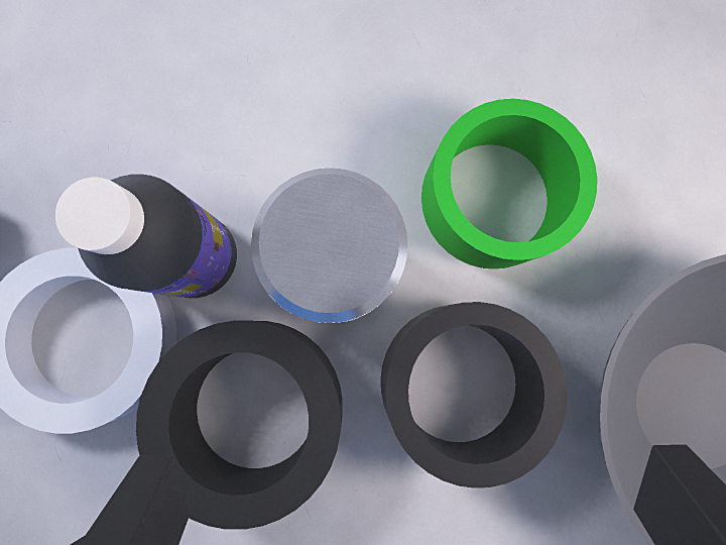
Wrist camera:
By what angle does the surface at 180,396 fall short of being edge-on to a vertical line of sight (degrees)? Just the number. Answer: 0
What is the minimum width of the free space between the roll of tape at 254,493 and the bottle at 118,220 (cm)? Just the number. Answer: 2.4
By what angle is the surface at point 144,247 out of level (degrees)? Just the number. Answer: 58
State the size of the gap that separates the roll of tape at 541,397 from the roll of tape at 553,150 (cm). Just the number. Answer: 2.6
